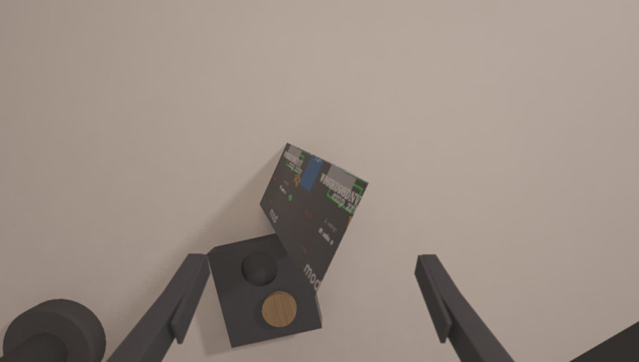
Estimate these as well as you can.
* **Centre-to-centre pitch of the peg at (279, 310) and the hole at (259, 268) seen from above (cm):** 4
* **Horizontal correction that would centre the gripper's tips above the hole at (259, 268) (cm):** 8
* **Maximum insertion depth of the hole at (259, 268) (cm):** 1
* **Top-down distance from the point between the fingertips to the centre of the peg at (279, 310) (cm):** 11
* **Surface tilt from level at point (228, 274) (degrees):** 0
